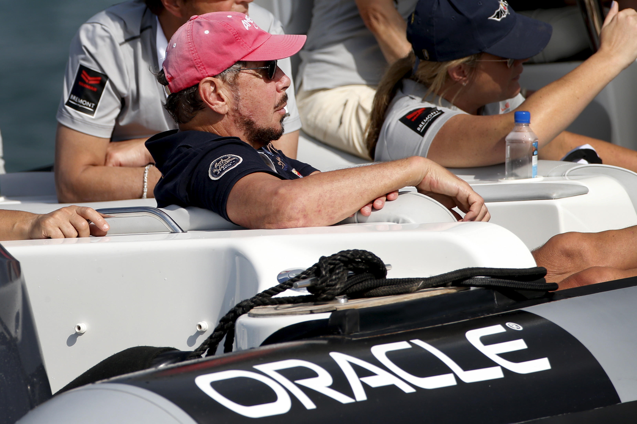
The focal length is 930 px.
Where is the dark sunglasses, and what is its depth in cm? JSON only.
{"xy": [269, 67], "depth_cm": 182.2}
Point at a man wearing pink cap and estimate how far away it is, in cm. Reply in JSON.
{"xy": [245, 131], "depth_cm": 182.3}
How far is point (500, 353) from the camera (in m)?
1.202
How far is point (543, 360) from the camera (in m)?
1.207
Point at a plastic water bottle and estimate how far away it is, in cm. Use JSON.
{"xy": [521, 149], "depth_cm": 217.5}
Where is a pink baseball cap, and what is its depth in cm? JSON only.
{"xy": [220, 47], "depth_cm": 175.7}
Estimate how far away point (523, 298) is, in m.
1.321
